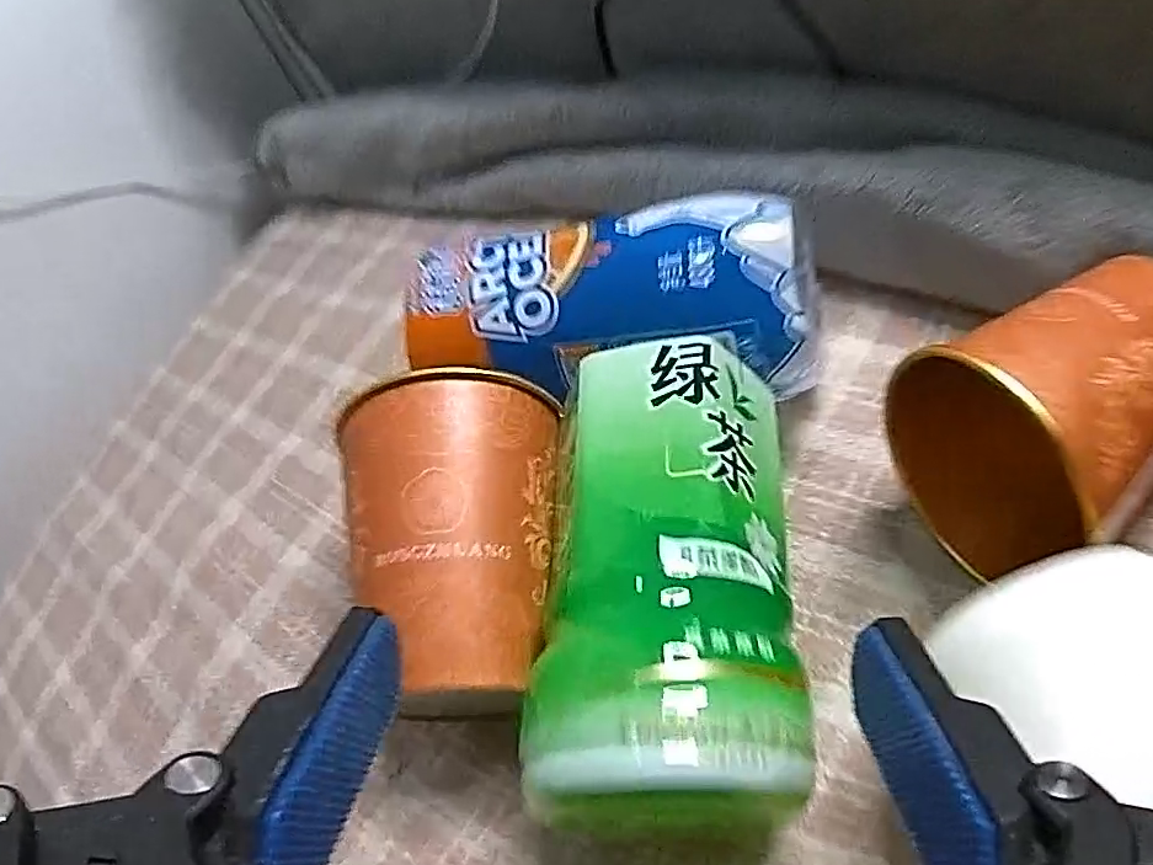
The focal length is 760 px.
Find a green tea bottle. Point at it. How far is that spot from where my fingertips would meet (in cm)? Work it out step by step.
Where the fingertips would meet: at (624, 637), depth ≈ 12.9 cm
Green tea bottle: at (665, 703), depth ≈ 13.7 cm
Ahead = object depth - fingertip depth = 13.7 - 12.9 = 0.8 cm
Right of the fingertips ≈ 0.8 cm
Down from the fingertips ≈ 1.5 cm
Straight-line distance = √(ahead² + right² + down²) = √(0.8² + 0.8² + 1.5²) = 1.9 cm
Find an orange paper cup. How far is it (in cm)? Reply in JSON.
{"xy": [999, 425], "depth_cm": 20.4}
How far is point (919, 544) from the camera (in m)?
0.204
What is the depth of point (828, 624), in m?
0.200
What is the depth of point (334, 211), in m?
0.416
